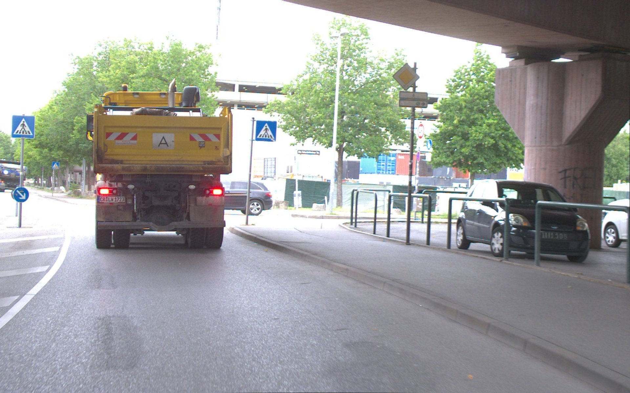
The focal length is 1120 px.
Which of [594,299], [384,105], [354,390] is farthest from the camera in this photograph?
[384,105]

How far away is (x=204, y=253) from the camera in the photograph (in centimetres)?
2093

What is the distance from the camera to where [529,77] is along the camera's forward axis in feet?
94.2

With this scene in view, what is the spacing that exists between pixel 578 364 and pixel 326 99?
54.5 metres

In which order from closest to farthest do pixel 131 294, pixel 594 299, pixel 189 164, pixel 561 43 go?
pixel 594 299
pixel 131 294
pixel 189 164
pixel 561 43

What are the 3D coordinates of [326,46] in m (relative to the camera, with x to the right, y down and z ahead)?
(0.79, -8.32, 64.53)

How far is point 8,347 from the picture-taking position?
9.72 meters

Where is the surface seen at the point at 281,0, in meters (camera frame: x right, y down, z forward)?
(-0.70, -4.30, 25.29)

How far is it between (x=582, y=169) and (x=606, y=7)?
3.92 metres

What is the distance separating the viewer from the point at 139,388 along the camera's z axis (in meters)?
7.98

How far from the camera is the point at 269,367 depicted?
882 cm

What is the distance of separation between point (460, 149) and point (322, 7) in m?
41.4

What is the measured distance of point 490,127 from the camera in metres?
64.4

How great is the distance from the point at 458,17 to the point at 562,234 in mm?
6998

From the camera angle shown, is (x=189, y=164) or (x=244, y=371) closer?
(x=244, y=371)

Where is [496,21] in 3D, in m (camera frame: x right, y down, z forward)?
(4.05, -3.76, 24.76)

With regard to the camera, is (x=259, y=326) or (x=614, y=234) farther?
(x=614, y=234)

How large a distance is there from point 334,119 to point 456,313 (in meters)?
50.4

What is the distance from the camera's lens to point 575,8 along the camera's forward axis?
1001 inches

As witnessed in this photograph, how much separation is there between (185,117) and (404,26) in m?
5.91

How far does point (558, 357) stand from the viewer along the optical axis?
28.9 feet

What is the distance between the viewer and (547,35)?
85.8 feet

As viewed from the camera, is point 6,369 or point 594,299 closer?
point 6,369
